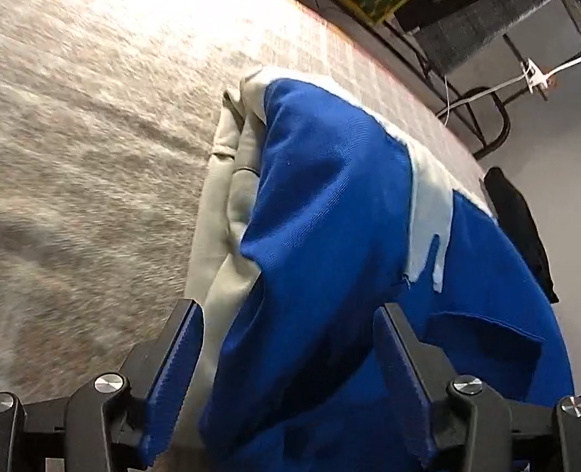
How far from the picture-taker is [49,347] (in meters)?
0.141

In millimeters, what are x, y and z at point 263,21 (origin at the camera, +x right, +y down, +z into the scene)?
(-29, -238, 380)

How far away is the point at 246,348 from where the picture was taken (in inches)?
5.56

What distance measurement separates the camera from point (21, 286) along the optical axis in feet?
0.468

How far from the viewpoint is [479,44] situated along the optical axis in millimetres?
851

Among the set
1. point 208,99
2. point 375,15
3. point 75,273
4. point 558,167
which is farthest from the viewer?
point 558,167

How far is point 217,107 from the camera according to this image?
0.276 meters

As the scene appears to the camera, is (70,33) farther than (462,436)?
Yes

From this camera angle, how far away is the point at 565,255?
1216 mm

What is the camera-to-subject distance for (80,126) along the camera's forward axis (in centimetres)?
19.2

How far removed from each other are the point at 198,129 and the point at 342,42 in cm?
35.7

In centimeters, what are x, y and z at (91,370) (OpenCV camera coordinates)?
(-9.0, 6.2, 15.1)

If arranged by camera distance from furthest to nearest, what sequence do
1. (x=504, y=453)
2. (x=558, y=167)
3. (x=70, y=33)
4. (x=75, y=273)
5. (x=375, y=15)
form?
(x=558, y=167) → (x=375, y=15) → (x=70, y=33) → (x=75, y=273) → (x=504, y=453)

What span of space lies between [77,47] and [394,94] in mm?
468

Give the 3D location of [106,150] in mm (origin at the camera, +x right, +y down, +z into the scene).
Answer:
(-106, -48, 200)

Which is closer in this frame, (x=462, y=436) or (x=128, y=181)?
(x=462, y=436)

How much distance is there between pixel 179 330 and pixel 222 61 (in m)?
0.267

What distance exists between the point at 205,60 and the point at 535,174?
1.644 meters

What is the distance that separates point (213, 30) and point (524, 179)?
162.6cm

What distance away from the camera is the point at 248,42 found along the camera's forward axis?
1.126ft

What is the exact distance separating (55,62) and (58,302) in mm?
154

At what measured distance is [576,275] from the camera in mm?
1152

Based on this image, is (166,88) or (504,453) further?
(166,88)
